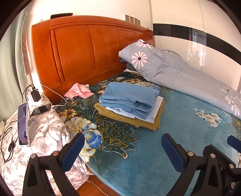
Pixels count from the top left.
In the actual world, the grey floral duvet at (173, 72) is how far from the blue garment at (128, 96)?
=> About 67.1 cm
Estimate how far the pink-and-white striped cloth at (78, 90) lies from the wooden headboard at (90, 49) in the physical scene.
=> About 31.5 cm
The olive knit at (135, 120) is how far from the camera?
=> About 33.6 cm
What's the distance from my viewpoint to the pink-and-white striped cloth at (78, 90)?
=> About 52.6 cm
Distance, the olive knit at (135, 120) to the cloth-covered stand at (45, 132)?
=> About 33.2 cm
Which one is closer up, the wooden headboard at (90, 49) or the teal blanket at (180, 120)?
=> The teal blanket
In this picture, how far from the camera is the blue garment at (128, 96)?
=> About 33.8 cm
